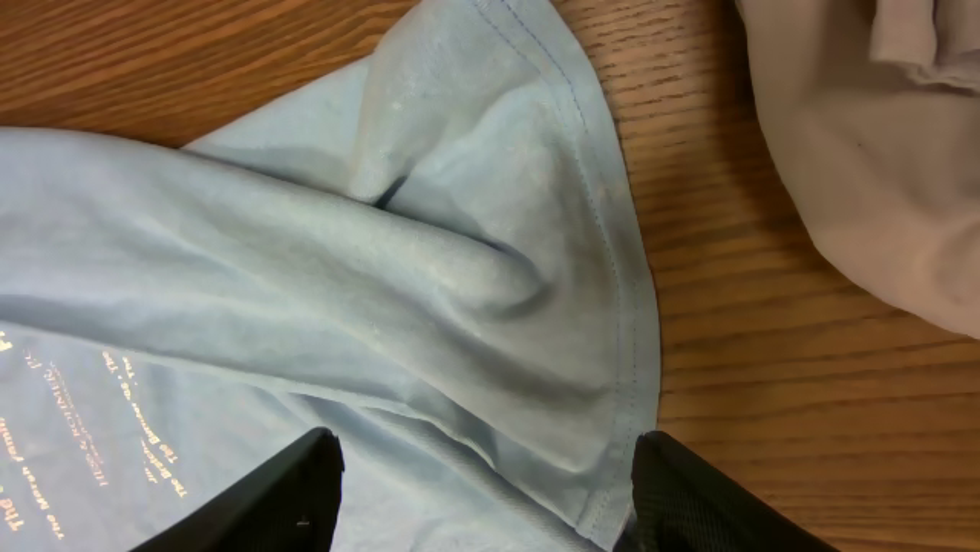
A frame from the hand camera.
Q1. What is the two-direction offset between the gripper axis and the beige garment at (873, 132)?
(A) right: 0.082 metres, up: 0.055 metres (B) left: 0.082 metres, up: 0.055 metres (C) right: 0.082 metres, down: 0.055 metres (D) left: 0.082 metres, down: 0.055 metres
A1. (A) right: 0.082 metres, up: 0.055 metres

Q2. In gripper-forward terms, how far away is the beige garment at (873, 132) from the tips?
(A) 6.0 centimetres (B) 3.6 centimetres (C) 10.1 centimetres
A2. (B) 3.6 centimetres

